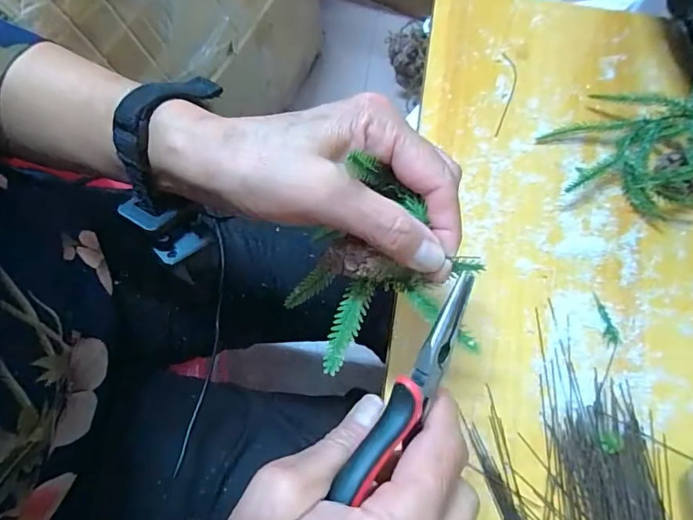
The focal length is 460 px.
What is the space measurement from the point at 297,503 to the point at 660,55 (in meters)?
0.447

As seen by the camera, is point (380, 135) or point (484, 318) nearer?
point (380, 135)

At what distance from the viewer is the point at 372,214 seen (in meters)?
0.185

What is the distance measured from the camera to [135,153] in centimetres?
22.0

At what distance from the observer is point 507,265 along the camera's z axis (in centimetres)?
33.6

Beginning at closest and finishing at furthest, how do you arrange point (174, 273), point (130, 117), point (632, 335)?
point (130, 117) < point (632, 335) < point (174, 273)

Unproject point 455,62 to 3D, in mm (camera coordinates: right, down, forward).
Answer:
(89, -164, 386)

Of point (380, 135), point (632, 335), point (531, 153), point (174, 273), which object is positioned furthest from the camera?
point (174, 273)

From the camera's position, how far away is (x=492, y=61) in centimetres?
38.9

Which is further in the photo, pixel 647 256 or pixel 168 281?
pixel 168 281

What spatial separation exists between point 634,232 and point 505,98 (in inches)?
5.59

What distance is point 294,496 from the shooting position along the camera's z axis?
0.506 feet

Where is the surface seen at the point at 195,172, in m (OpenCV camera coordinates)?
(-0.067, -0.039, 0.199)

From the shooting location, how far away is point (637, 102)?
0.360 m

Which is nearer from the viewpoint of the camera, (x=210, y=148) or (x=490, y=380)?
(x=210, y=148)

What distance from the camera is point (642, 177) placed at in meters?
0.345

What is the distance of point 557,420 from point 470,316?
0.085 meters

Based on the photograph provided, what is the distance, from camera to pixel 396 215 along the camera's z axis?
7.47 inches

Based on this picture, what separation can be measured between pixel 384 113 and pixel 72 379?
0.275 m

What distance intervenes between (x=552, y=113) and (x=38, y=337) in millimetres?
403

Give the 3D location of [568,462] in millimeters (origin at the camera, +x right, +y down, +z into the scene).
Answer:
(141, 129, 301)

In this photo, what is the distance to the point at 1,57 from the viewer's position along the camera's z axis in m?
0.248

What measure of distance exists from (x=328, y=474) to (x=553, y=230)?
26.0 centimetres
